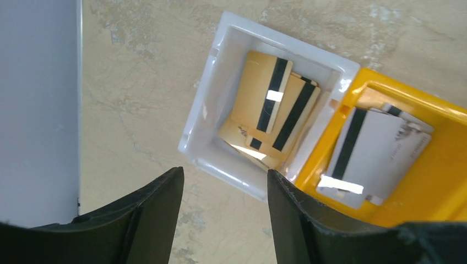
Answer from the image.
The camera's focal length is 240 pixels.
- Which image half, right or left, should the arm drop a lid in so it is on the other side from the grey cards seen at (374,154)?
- left
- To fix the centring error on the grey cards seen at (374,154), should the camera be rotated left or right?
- right
